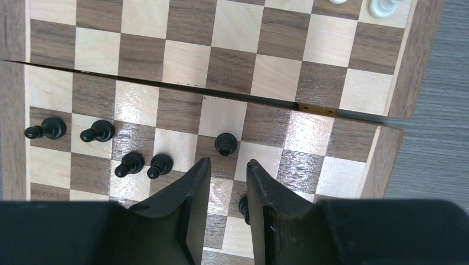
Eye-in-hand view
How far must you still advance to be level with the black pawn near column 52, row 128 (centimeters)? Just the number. 2.7
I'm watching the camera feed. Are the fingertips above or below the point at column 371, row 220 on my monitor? Above.
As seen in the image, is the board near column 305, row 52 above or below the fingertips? Above.
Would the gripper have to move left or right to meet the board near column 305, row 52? right
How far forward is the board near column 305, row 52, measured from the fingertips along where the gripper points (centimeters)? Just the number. 6.1
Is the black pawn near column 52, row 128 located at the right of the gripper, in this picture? No.
